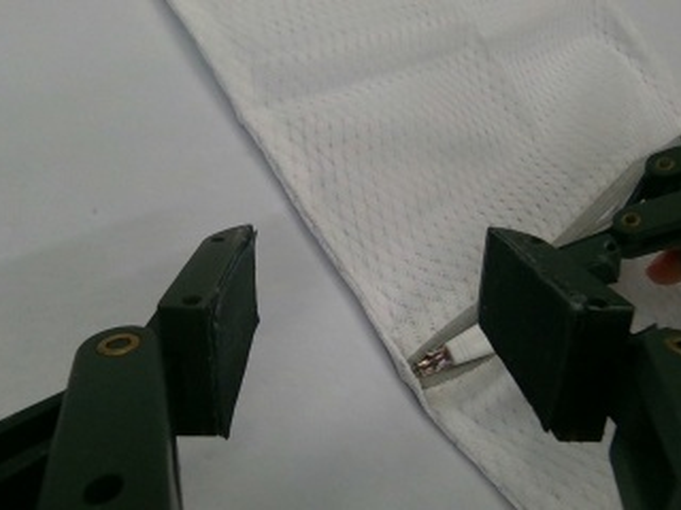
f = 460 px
Looking through the camera, the surface at 428,345 is about 16.2 centimeters away.
Seen from the camera, the surface at 84,30 lies at a depth of 16.1 centimeters.
When the surface at 571,245 and the surface at 513,45 are compared by distance to the camera, the closer is the surface at 571,245.
The z-distance from the camera to the surface at 188,122 is 16.3 centimeters.
The z-distance from the camera to the surface at 369,466 is 14.1 centimeters.
Along the camera's viewing axis, the surface at 620,124 is 25.7 centimeters out.
